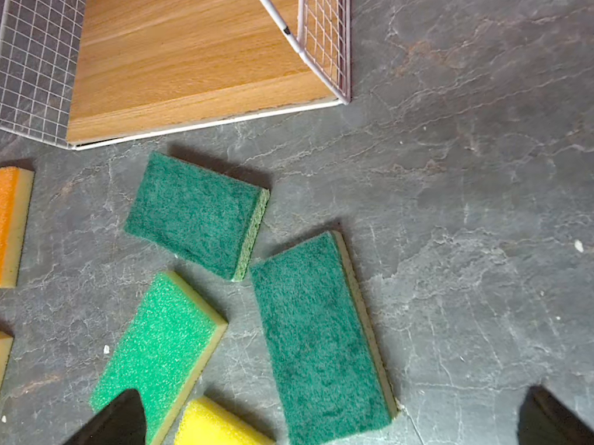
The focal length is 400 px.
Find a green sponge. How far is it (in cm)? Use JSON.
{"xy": [330, 378], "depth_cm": 24.6}
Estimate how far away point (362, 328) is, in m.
0.25
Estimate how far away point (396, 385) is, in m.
0.25
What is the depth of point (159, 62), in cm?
36.2
